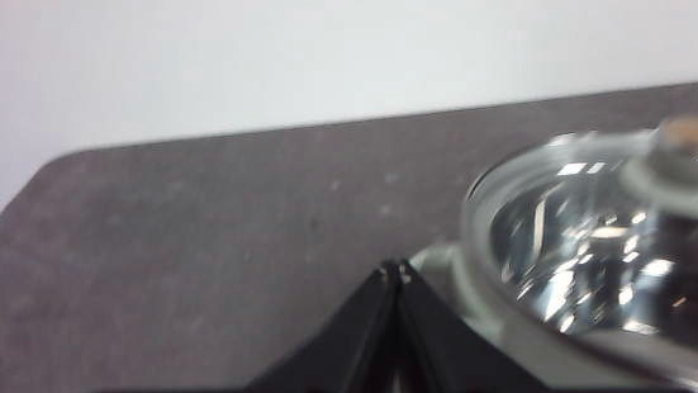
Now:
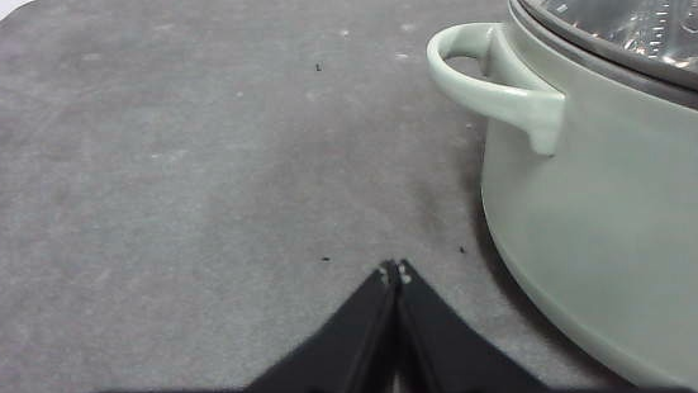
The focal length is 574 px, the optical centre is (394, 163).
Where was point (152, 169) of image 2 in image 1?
[175, 338]
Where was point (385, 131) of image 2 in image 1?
hidden
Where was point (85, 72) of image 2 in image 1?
[110, 237]
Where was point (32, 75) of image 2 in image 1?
[63, 241]
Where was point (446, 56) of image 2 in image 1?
hidden
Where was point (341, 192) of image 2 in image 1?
hidden
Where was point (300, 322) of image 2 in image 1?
out of view
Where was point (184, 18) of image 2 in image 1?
[194, 174]
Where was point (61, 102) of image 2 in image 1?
[91, 269]
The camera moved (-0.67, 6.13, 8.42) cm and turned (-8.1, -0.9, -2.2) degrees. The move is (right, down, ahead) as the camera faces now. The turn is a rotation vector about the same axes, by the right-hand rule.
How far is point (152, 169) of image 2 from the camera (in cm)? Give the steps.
Same point in image 1: (175, 338)
Lens distortion: small
Without the rotation = (175, 338) rotated by (8.1, 0.9, 2.2) degrees = (187, 244)
Parallax in y = 244 - 169 = 75 px
Pixels from centre = 244 - 163 = 81 px
Depth = (focal length * move down - pixels from centre * move ahead) / parallax = (574 * 6.13 - 81 * 8.42) / 75 = (3518.62 - 682.02) / 75 = 2836.6 / 75 = 37.8 cm
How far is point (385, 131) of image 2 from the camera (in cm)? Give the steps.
Same point in image 1: hidden, so can't triangulate
Depth by eye: about 41.3 cm
